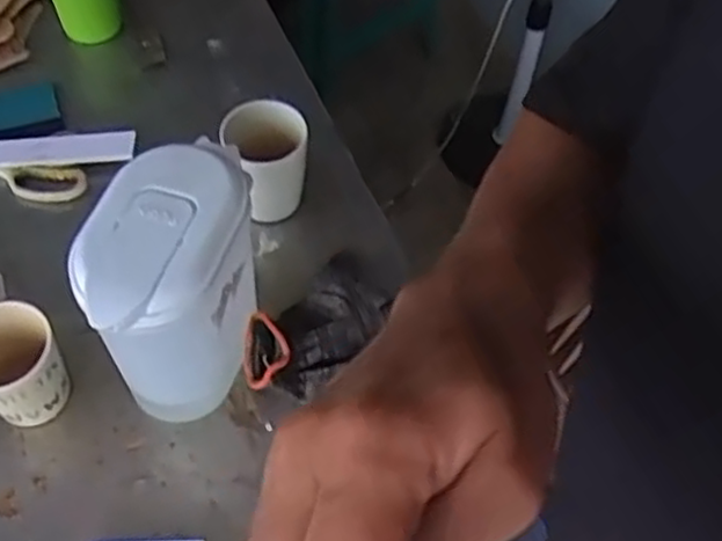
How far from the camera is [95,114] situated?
871mm

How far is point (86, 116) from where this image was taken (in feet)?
2.830

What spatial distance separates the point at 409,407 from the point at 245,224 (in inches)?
14.75

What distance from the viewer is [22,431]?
25.48 inches

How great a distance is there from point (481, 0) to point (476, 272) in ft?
5.613

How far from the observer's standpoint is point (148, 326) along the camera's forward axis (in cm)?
50.8

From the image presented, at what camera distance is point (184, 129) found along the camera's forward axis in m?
0.898

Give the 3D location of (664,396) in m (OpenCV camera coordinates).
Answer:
(0.108, 0.045, 0.304)

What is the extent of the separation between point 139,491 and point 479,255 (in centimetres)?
43.2

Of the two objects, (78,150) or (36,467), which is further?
(78,150)

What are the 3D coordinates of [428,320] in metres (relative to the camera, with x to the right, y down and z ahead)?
(0.021, 0.015, 0.257)

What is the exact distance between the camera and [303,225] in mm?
787

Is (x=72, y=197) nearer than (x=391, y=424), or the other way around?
(x=391, y=424)

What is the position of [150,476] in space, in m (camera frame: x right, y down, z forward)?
(-0.164, 0.160, 0.633)

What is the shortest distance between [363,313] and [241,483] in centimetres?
17.0

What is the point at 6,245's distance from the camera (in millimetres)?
748

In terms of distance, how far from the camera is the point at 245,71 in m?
0.902

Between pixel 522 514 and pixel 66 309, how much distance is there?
0.578 meters

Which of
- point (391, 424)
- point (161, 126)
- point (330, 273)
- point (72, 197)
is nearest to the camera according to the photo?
point (391, 424)

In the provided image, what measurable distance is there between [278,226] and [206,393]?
0.639 feet

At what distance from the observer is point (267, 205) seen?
73.6 centimetres

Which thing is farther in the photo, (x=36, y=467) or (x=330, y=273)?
(x=330, y=273)

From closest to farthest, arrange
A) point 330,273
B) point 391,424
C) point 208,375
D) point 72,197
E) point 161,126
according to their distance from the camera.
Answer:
point 391,424 < point 208,375 < point 330,273 < point 72,197 < point 161,126
